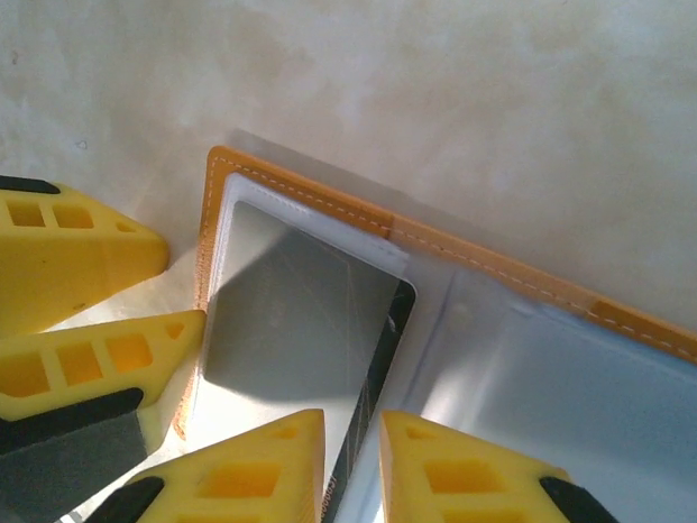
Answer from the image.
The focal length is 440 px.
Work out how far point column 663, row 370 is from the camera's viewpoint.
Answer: Looks like 7.9 centimeters.
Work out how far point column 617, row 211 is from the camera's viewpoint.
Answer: Looks like 8.2 centimeters.
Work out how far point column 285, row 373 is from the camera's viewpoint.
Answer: Looks like 12.0 centimeters.
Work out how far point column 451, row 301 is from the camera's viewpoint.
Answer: Looks like 9.6 centimeters.
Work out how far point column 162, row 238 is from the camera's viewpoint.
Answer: Looks like 14.7 centimeters.
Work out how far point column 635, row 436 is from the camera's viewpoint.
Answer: Looks like 8.2 centimeters.
